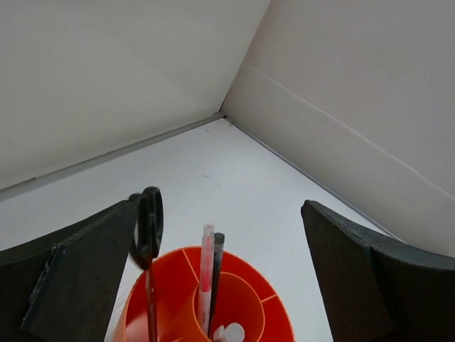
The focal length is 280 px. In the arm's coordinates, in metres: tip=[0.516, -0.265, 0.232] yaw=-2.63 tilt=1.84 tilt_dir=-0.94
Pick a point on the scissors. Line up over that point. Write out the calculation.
Scissors: pixel (149, 233)
Going straight down, the gripper lands at: (158, 317)
Gap right in the picture ≈ -0.028 m
Gap up in the picture ≈ 0.017 m
Picture right, in the arm's axes = (cos(yaw), sin(yaw)) = (cos(-2.63), sin(-2.63)) = (-0.872, -0.490)
Picture up, in the arm's axes = (-sin(yaw), cos(yaw)) = (0.490, -0.872)
Move = gap right × picture right + gap up × picture up = -0.028 × (-0.872, -0.490) + 0.017 × (0.490, -0.872) = (0.033, -0.001) m
New position = tip + move = (0.516, -0.265) + (0.033, -0.001) = (0.549, -0.266) m
Distance to move = √(0.033² + (-0.001)²) = 0.033 m
Lined up before moving (within 0.02 m)? 0.033 ≥ 0.02, so no
